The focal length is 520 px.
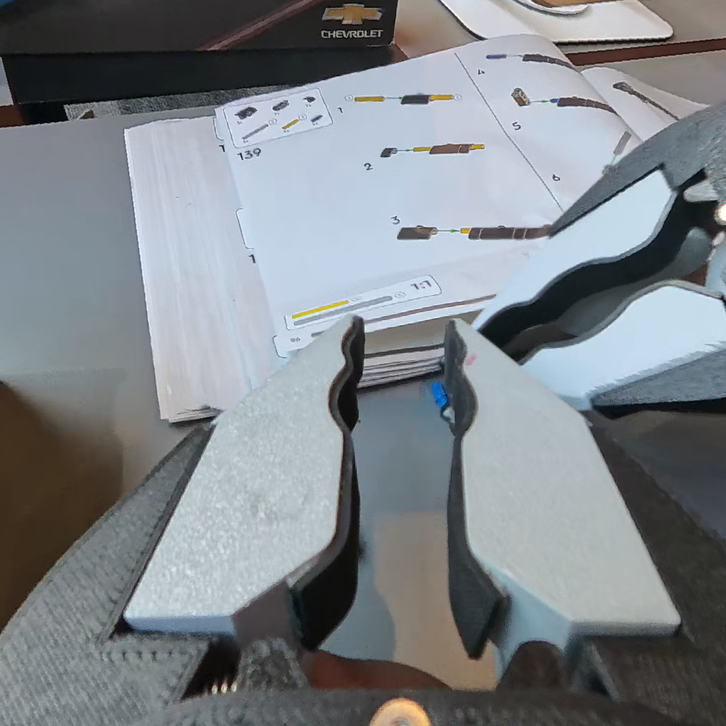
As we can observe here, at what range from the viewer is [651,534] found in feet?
0.230

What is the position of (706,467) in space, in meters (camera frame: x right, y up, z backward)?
(0.150, -0.045, -0.211)

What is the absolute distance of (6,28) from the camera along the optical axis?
320mm

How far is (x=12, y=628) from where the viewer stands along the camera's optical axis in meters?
0.067

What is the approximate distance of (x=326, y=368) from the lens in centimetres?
11.0

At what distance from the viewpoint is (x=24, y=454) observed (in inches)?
7.52

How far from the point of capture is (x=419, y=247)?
0.238 meters

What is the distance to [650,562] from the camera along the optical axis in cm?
6.7

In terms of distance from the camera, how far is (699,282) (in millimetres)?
166

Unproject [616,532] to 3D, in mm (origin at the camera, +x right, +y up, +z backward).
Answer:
(37, -24, -71)

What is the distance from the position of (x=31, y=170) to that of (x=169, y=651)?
0.937ft

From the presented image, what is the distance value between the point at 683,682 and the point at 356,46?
0.431 meters

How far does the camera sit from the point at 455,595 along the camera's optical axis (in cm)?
7.6

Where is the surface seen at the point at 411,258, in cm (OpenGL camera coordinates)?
(2.4, 4.7, -23.5)
